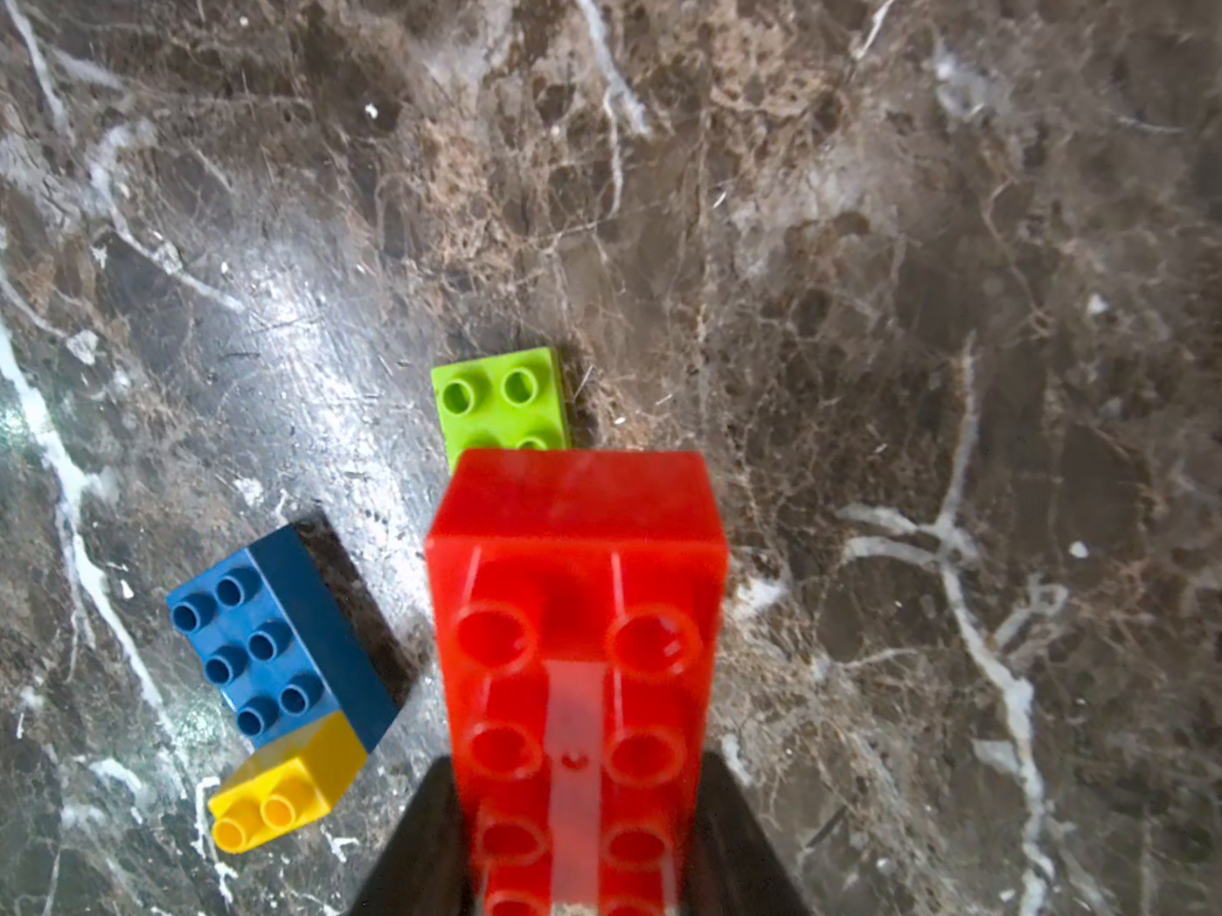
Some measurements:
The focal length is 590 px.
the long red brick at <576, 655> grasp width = 3.1 cm
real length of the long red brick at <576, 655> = 6.4 cm
